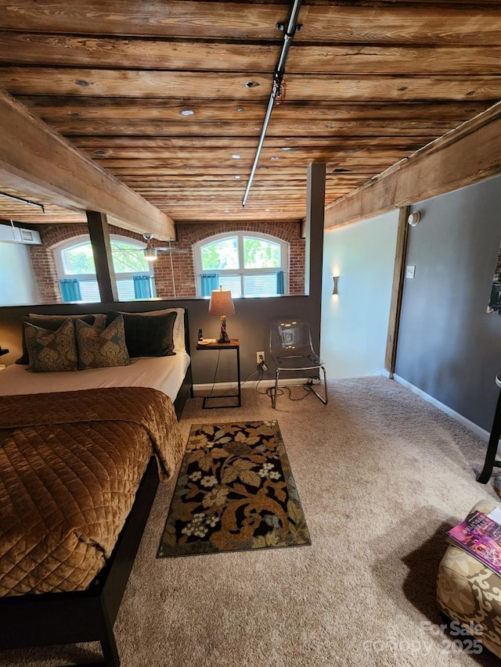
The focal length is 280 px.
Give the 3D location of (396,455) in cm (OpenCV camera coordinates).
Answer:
(111, 93, 212)

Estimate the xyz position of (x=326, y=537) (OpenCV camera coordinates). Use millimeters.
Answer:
(407, 1102, 1501)

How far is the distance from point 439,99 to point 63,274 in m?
6.83

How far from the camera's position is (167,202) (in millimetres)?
4316

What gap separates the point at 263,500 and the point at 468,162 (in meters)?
2.87

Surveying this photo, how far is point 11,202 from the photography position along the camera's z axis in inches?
156

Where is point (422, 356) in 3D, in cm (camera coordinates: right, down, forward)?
(186, 25, 301)

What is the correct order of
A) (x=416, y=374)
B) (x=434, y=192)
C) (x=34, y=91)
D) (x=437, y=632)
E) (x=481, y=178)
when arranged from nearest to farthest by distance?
1. (x=437, y=632)
2. (x=34, y=91)
3. (x=481, y=178)
4. (x=434, y=192)
5. (x=416, y=374)

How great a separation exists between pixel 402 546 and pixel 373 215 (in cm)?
347

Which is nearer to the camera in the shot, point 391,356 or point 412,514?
point 412,514

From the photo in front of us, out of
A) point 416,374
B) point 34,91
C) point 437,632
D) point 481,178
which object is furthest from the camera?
point 416,374

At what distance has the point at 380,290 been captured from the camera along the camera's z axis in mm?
3920

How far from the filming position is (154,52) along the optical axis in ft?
4.44

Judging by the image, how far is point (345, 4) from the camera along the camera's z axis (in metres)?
1.15

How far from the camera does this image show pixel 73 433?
54.9 inches

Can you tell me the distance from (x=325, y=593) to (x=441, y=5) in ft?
8.46

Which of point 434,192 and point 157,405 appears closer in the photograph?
point 157,405

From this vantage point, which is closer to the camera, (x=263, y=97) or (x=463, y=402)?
(x=263, y=97)

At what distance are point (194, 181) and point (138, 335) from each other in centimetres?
199

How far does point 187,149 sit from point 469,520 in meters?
3.14

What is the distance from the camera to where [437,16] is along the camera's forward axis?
119 centimetres

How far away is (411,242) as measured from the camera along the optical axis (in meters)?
3.09

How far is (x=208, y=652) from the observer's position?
3.52 feet
